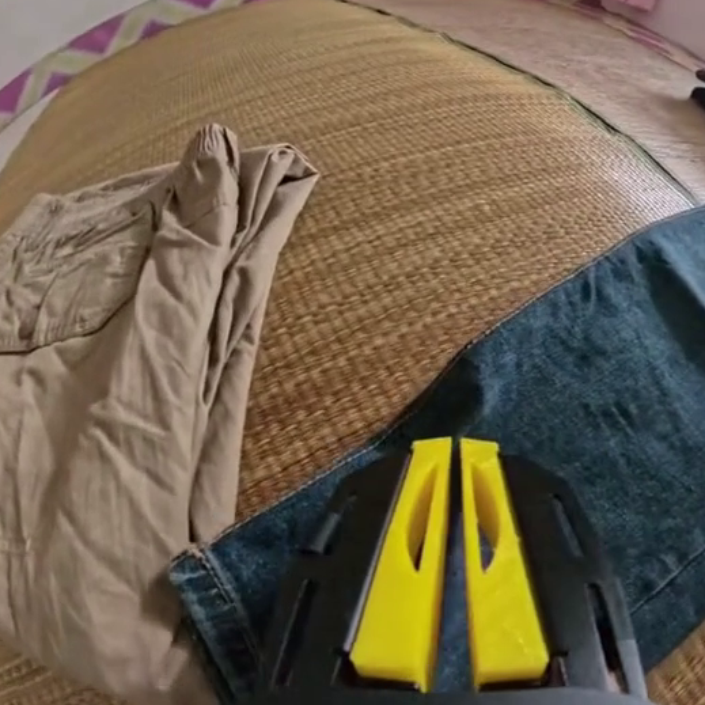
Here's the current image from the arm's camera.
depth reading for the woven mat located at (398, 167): 416 mm
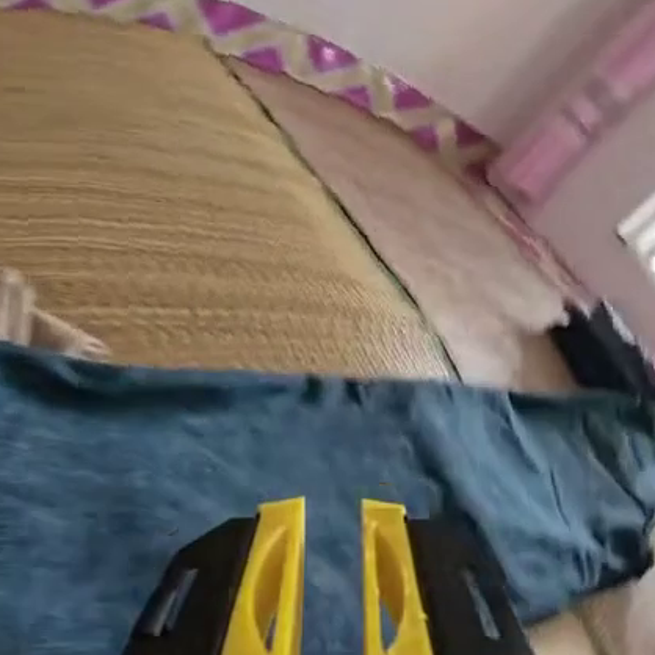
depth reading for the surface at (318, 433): 378 mm
